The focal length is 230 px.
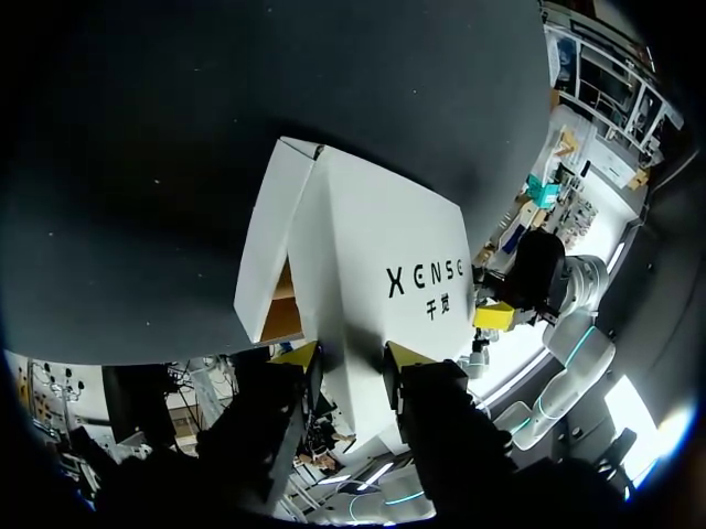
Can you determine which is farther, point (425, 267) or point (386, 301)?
point (425, 267)

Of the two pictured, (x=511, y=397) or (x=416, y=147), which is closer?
(x=416, y=147)

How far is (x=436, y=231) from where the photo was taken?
0.189 metres

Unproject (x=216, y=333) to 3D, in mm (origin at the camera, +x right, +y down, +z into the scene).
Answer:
(-130, 70, 184)

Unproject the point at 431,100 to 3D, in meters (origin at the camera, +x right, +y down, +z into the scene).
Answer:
(0.066, -0.135, 0.158)

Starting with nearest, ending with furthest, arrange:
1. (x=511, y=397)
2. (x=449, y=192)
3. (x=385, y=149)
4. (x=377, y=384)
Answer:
(x=377, y=384)
(x=385, y=149)
(x=449, y=192)
(x=511, y=397)

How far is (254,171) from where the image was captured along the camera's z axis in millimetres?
120

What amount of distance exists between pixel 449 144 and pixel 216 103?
0.220 m

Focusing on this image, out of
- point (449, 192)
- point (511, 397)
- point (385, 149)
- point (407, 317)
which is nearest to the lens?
point (407, 317)

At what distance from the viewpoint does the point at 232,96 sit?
0.083 m

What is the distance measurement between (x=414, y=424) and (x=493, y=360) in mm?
5213

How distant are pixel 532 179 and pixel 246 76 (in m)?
1.710

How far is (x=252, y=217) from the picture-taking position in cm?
13.8

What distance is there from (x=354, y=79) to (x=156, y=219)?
0.145 metres

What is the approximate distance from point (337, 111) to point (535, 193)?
5.646ft

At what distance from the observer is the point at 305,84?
10.0 cm

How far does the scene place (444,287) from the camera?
7.56 inches

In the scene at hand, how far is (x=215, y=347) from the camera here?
19.5cm

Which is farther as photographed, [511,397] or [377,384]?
[511,397]

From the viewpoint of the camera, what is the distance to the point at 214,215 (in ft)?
0.396

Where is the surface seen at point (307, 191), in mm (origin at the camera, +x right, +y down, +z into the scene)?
(-23, -33, 107)

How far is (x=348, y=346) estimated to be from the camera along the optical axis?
4.34 inches

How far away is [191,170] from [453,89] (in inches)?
8.70
